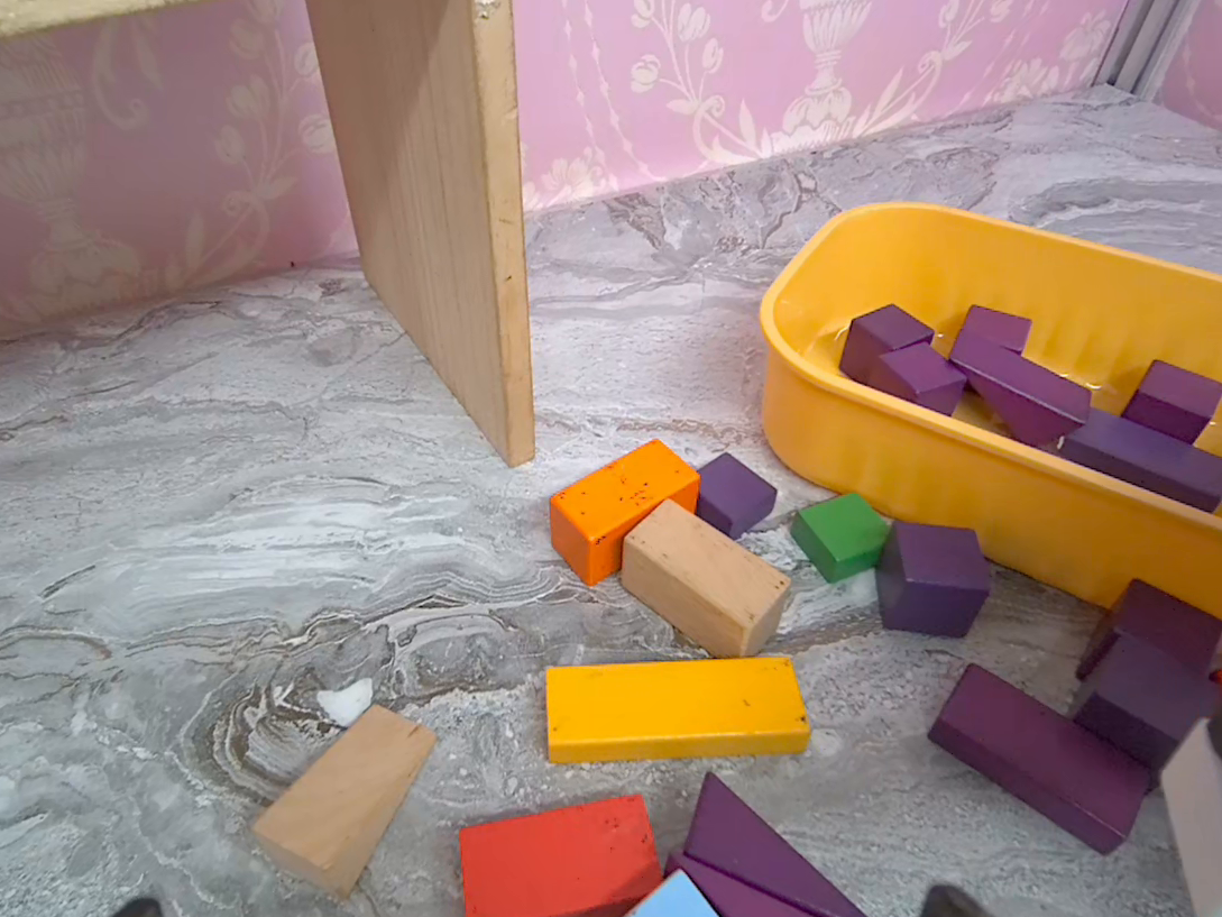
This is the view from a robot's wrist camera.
**Question:** If the camera image is displayed rotated a half-turn, which side, right or left, would the green block located at (841, 530) be on relative to the red block located at (557, 871)?
**Answer:** left

**Question:** If the picture loses rows of pixels from its top, does the red block located at (557, 871) outlast the green block located at (841, 530)?
**Answer:** yes

**Question:** If you widened the canvas to add room next to the green block located at (841, 530) on the side away from the red block located at (557, 871), which edge would you extend, right or left?
**Answer:** right

